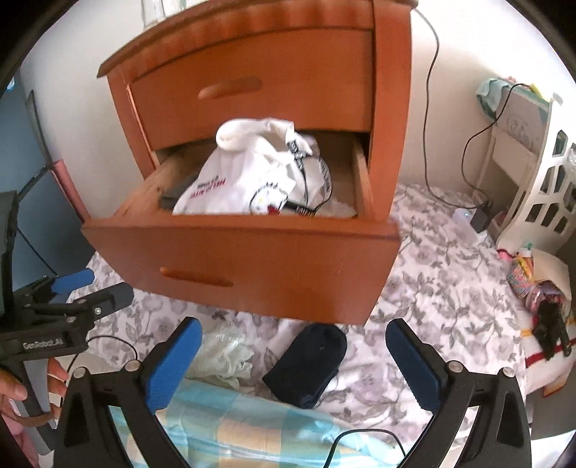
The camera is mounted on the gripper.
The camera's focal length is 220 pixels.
Estimate how far from the lens pixel (456, 158) is. A rough figure will do.
=> 528 millimeters
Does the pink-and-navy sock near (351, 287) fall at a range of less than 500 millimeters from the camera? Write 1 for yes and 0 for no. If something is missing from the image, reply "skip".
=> skip
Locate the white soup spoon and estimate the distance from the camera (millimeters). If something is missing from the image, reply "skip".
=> skip
